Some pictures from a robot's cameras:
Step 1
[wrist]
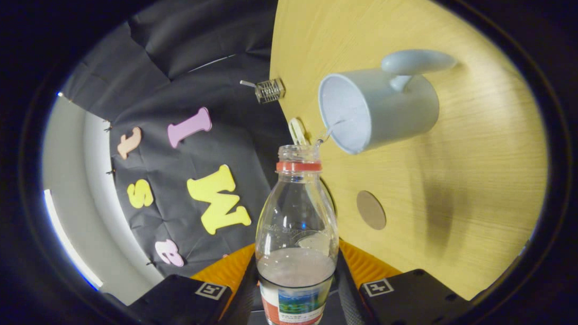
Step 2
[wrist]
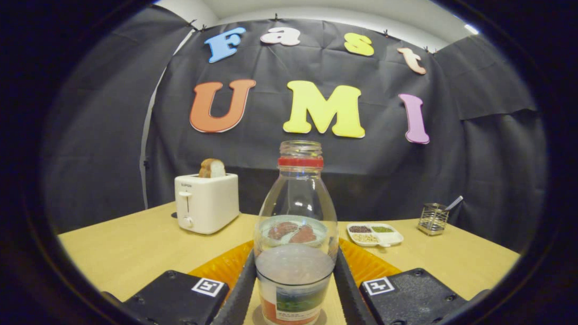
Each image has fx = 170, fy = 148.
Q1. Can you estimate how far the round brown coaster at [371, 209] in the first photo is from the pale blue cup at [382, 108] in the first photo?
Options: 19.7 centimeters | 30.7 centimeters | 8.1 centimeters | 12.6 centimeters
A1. 30.7 centimeters

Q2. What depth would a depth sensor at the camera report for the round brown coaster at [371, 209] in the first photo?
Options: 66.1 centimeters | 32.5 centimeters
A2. 32.5 centimeters

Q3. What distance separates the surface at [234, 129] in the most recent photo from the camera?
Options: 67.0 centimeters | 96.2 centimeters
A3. 67.0 centimeters

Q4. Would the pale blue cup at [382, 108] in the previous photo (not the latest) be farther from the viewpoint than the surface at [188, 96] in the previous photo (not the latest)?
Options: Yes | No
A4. No

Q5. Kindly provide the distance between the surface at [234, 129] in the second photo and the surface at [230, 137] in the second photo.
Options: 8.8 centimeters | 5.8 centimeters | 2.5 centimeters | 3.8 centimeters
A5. 3.8 centimeters

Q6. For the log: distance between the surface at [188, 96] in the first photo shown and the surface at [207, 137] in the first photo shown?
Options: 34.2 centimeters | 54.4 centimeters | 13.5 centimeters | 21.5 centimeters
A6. 34.2 centimeters

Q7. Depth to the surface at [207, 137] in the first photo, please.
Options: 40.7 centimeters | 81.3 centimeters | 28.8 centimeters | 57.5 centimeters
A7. 81.3 centimeters

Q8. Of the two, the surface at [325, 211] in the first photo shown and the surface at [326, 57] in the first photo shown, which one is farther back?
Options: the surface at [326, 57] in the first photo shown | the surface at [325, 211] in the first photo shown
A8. the surface at [326, 57] in the first photo shown

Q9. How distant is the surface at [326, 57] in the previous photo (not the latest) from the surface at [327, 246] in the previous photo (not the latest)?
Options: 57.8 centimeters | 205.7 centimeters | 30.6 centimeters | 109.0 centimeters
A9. 30.6 centimeters

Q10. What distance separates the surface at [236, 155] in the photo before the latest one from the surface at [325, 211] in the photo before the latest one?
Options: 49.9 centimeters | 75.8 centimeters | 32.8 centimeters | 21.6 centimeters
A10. 75.8 centimeters

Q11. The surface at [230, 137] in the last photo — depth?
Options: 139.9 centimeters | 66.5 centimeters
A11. 66.5 centimeters

